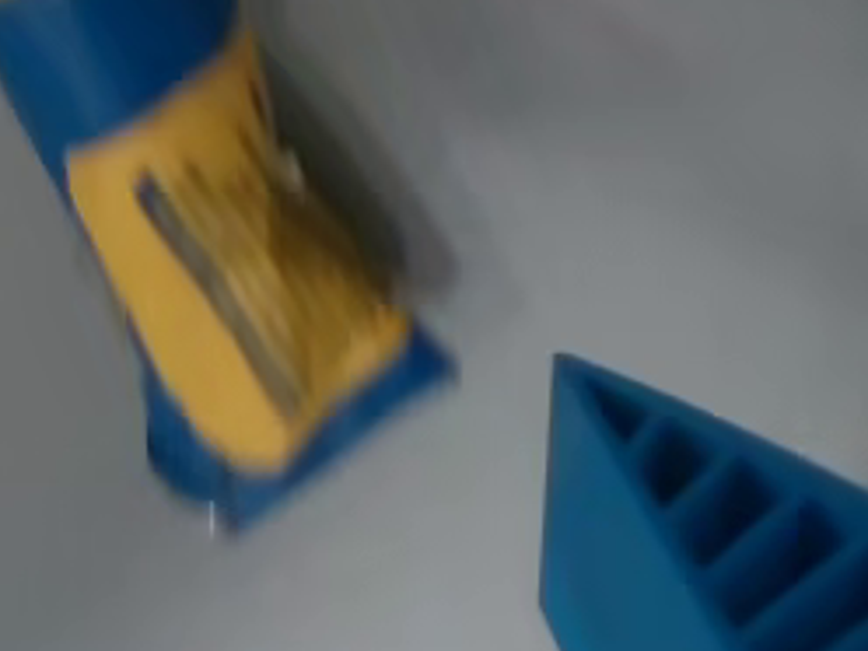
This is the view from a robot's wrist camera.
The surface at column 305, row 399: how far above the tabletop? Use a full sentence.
Relative to the tabletop, the height of the surface at column 305, row 399 is 1.1 inches.
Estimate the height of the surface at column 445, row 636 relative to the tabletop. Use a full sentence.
Measured up from the tabletop, the surface at column 445, row 636 is at 0.0 inches.
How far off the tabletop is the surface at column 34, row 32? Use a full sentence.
The surface at column 34, row 32 is 1.2 inches above the tabletop.
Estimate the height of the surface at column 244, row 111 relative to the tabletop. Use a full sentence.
Measured up from the tabletop, the surface at column 244, row 111 is at 1.1 inches.
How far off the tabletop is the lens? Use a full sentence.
The camera is 10.8 inches above the tabletop.
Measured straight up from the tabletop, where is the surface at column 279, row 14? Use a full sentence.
The surface at column 279, row 14 is 0.0 inches above the tabletop.
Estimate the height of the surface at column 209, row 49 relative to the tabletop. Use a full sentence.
Relative to the tabletop, the height of the surface at column 209, row 49 is 1.1 inches.
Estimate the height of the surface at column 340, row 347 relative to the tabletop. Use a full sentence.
The surface at column 340, row 347 is 1.0 inches above the tabletop.
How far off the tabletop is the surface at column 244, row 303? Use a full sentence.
Relative to the tabletop, the height of the surface at column 244, row 303 is 1.2 inches.
